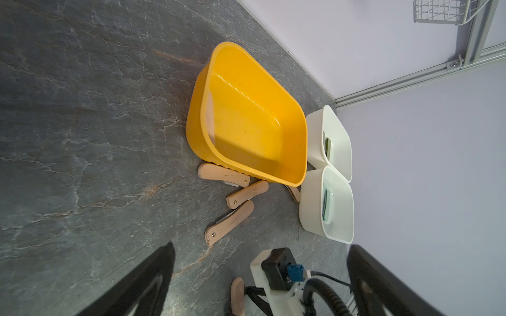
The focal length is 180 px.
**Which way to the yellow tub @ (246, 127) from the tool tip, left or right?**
left

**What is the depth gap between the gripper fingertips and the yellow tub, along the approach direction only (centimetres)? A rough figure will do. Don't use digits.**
twenty-seven centimetres

